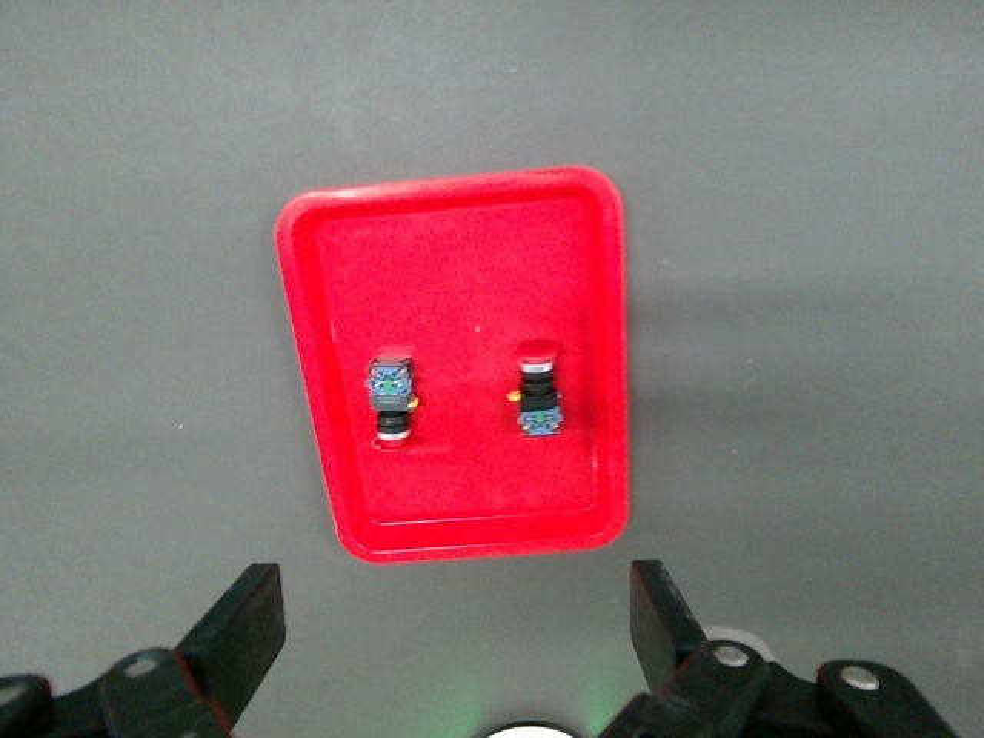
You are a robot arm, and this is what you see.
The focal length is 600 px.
Determine the axial distance between the fingertips and the red tray at 462,246. I need it in mm. No need to be exact. Don't use digits. Answer: three hundred thirty-one millimetres
